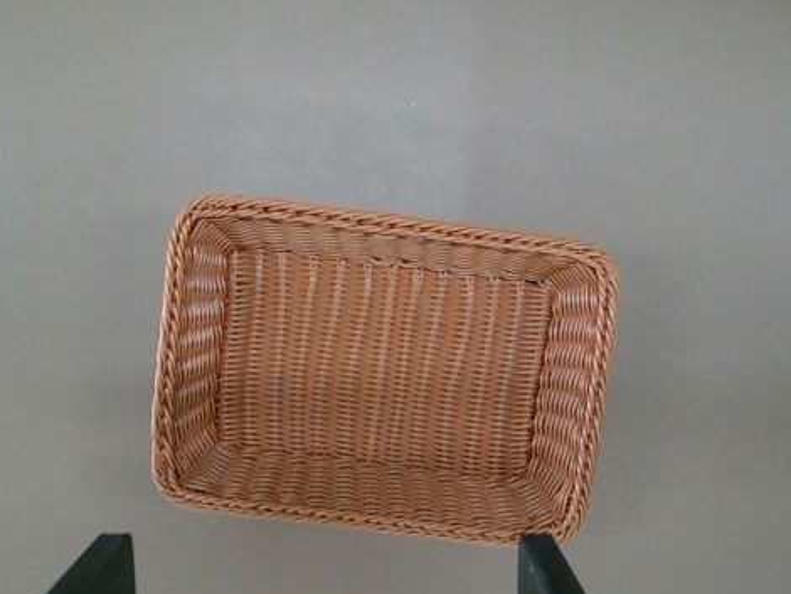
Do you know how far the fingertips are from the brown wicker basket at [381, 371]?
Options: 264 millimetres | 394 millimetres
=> 394 millimetres
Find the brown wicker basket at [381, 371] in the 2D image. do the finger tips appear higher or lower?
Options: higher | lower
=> lower
